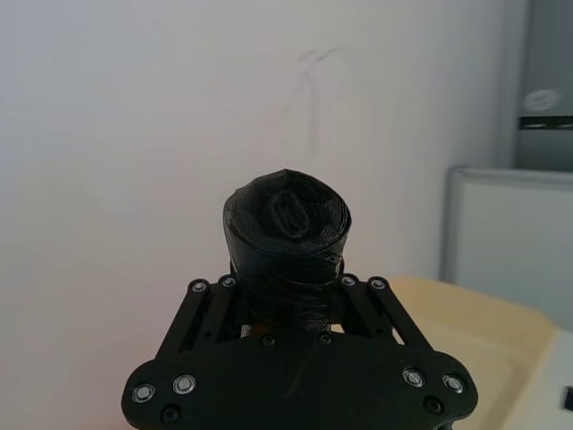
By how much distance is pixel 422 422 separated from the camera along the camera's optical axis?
0.318 feet

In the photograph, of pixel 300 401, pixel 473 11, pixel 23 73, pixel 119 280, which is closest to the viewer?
pixel 300 401

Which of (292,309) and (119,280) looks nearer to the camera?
(292,309)

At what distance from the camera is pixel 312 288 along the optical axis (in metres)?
0.142

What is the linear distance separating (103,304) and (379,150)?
0.401 m

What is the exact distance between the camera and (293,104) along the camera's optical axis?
0.434m

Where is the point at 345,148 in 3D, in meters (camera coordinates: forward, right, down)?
(0.511, 0.076, -0.085)

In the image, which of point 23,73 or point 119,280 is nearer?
point 23,73

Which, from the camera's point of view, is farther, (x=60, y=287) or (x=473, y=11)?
(x=473, y=11)

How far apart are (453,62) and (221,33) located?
17.12 inches

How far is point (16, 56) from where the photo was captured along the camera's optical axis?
0.864ft

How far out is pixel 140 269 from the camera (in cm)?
36.2

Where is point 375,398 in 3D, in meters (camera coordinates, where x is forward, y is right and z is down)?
(0.102, 0.023, 0.047)

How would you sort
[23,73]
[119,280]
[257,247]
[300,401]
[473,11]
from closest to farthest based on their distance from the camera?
[300,401], [257,247], [23,73], [119,280], [473,11]

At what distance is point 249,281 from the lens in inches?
5.70

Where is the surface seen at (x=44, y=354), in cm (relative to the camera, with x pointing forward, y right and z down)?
(31.8, -19.7, 11.4)

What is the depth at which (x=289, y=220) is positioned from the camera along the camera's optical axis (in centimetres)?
14.1

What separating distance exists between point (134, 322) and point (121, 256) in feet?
0.219

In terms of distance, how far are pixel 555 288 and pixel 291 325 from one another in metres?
0.804

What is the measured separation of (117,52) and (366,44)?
1.007ft

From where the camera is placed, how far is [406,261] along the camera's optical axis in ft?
2.273

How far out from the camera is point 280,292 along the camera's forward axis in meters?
0.142

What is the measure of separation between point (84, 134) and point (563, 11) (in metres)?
0.982
